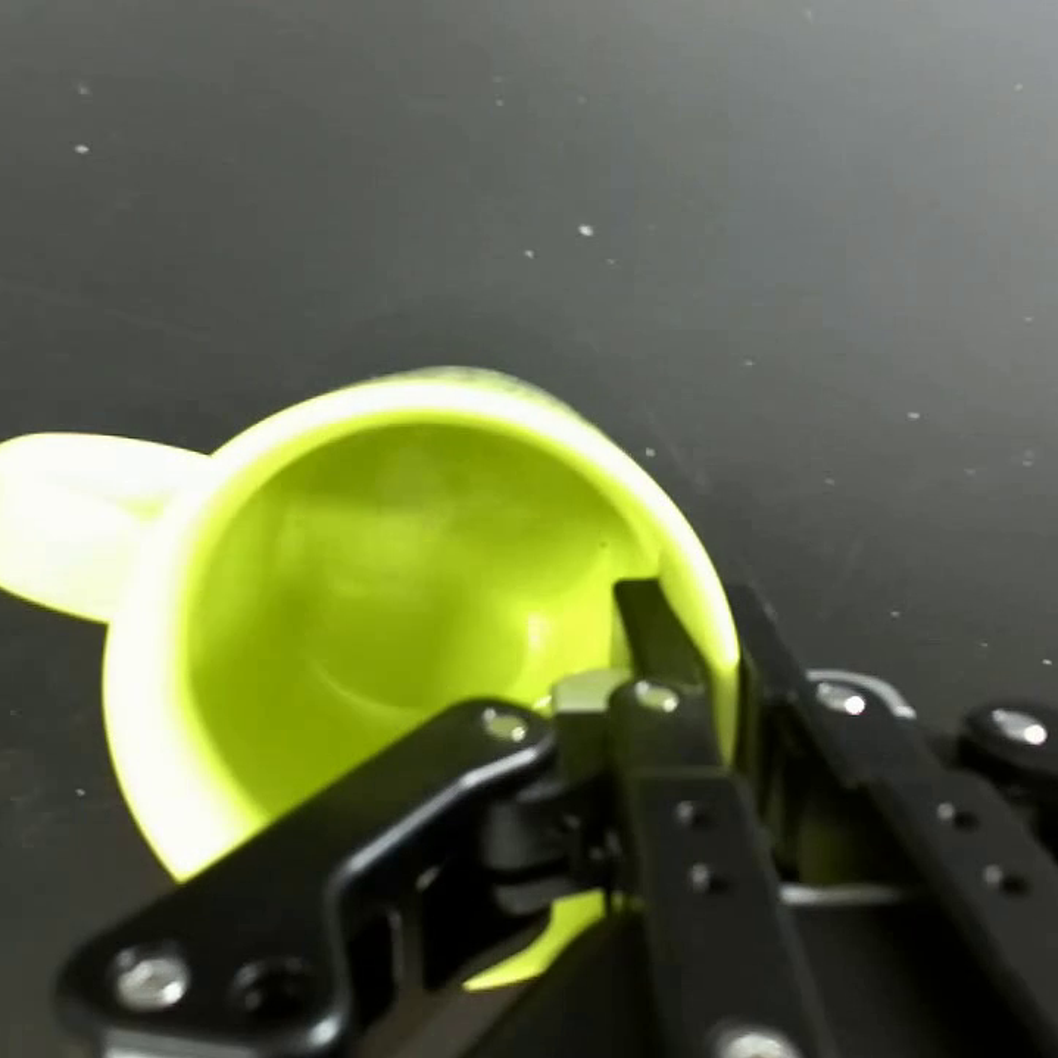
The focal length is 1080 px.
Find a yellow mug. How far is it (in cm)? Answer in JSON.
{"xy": [339, 576], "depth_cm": 20.2}
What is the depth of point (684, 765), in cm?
10.9
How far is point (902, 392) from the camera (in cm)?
28.2
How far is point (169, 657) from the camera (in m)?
0.150
